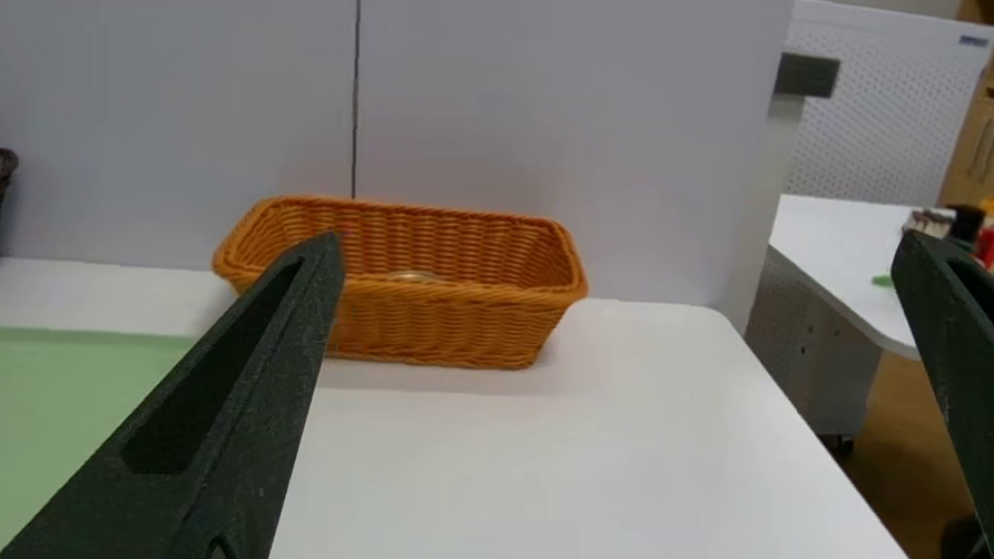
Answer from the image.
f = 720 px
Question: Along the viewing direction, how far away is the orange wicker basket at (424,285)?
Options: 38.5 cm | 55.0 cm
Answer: 55.0 cm

